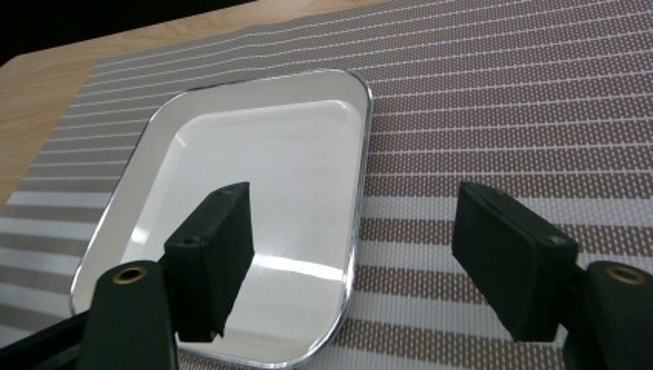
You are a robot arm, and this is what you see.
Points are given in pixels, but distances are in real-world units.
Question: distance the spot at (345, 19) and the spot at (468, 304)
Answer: Around 20.1 cm.

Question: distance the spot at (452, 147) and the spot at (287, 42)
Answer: Around 15.2 cm.

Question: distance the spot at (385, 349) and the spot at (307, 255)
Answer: Around 5.3 cm.

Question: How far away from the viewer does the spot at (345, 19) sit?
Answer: 23.8 cm or so.

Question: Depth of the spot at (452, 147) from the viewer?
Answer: Around 16.2 cm.

